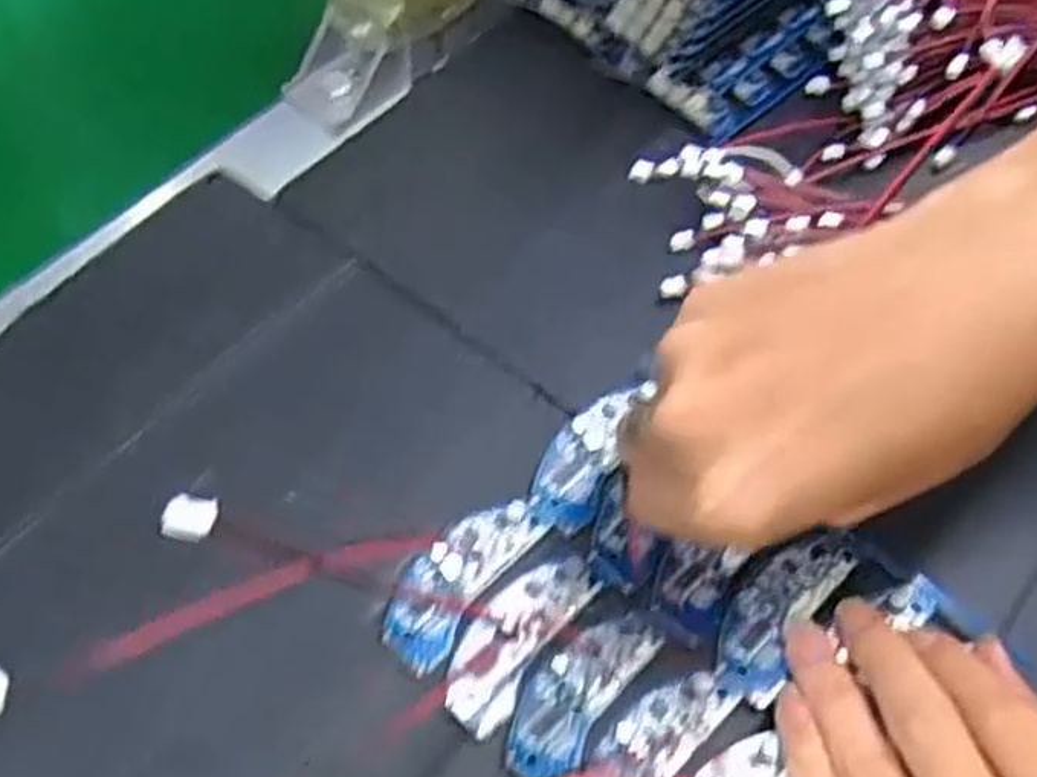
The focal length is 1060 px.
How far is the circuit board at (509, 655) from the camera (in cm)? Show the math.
Edges: (579, 555), (458, 724)
Physical span ≈ 6.4 cm
Span in pixels = √((579 − 458)² + (724 − 555)²) = 208 px
Depth = focal length × physical span / span in pixels = 1060 × 6.4 / 208 = 32.6 cm
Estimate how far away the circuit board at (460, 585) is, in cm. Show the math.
Edges: (520, 497), (394, 655)
Physical span ≈ 6.3 cm
Span in pixels = √((520 − 394)² + (655 − 497)²) = 202 px
Depth = focal length × physical span / span in pixels = 1060 × 6.3 / 202 = 33.1 cm
